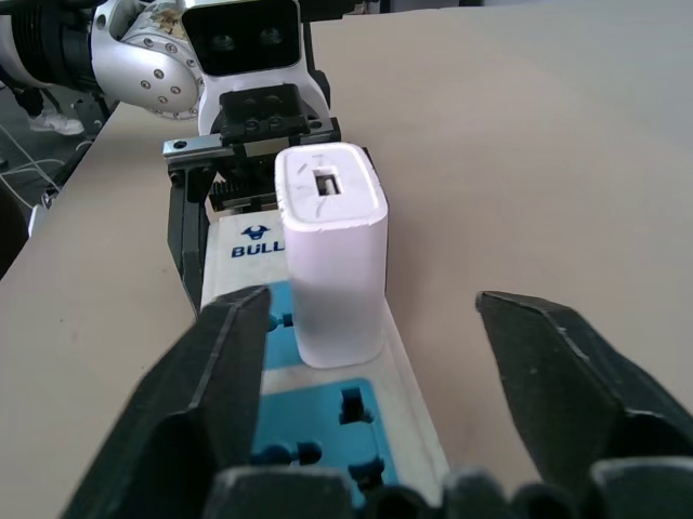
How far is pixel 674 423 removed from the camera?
2.32 inches

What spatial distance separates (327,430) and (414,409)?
0.03 metres

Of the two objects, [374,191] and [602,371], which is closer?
[602,371]

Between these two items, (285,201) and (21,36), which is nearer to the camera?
(285,201)

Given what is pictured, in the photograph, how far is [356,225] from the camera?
10.5cm

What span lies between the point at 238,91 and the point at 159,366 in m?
0.15

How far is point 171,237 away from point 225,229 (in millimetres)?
24

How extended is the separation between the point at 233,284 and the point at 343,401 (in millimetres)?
58

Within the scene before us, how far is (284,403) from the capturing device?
113 mm

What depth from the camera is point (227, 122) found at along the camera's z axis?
0.18 m

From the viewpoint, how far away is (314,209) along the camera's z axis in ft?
0.36

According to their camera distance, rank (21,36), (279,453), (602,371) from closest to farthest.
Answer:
(602,371) < (279,453) < (21,36)

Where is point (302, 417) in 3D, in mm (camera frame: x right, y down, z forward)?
(-10, 41, 110)

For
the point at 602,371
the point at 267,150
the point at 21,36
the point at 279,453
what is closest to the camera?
the point at 602,371

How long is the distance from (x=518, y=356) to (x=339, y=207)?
0.180 feet

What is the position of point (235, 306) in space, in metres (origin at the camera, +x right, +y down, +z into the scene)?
(-0.020, 0.009, 0.079)

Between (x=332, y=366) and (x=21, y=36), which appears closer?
(x=332, y=366)

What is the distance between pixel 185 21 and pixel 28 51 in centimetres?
18.5

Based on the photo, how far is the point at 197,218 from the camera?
18.2 centimetres

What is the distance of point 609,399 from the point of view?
61 mm

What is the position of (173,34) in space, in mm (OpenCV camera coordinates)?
(-105, -142, 267)

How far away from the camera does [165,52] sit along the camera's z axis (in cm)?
26.6

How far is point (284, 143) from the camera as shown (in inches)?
7.21
